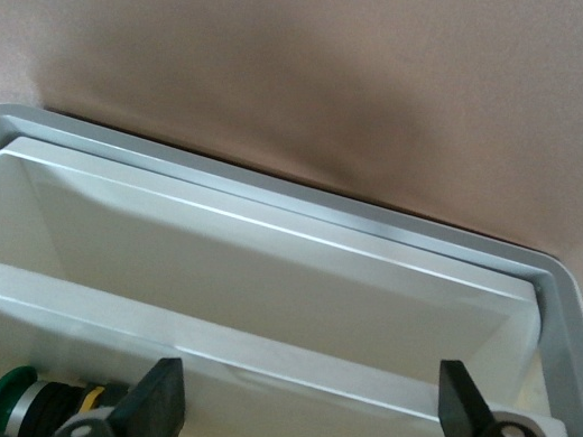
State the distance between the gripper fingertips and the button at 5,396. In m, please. I estimate 0.113 m.
